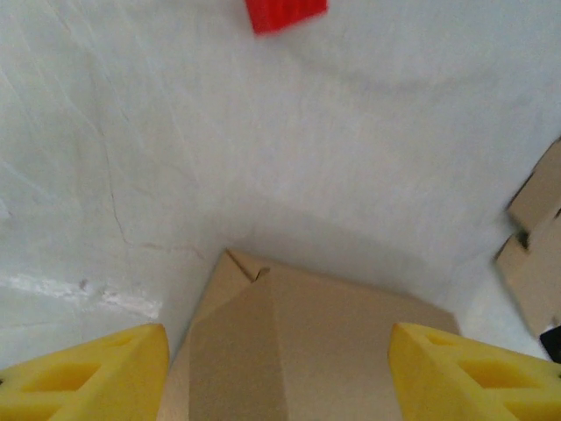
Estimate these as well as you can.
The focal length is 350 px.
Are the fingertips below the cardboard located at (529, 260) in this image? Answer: yes
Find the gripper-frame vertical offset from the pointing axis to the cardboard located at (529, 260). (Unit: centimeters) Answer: 14.3 down
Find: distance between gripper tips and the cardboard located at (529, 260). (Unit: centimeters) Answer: 40.1
